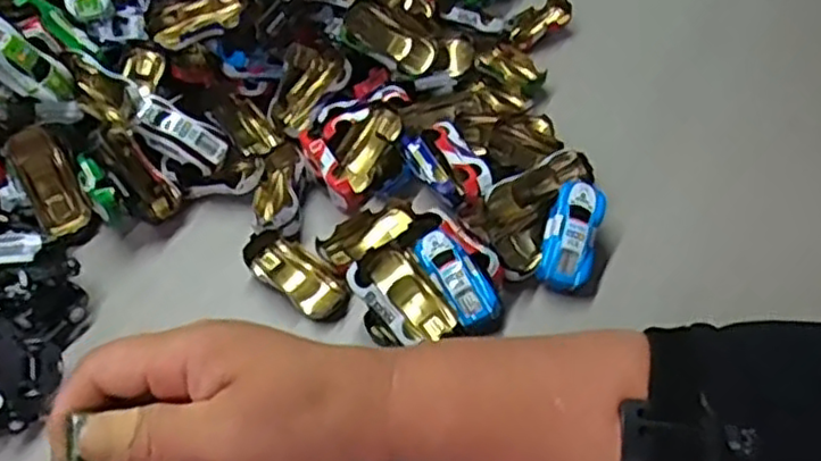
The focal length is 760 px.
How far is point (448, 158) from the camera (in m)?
0.458
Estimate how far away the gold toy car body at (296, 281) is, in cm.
43.0
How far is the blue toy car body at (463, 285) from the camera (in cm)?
42.1
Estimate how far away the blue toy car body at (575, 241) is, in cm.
42.8
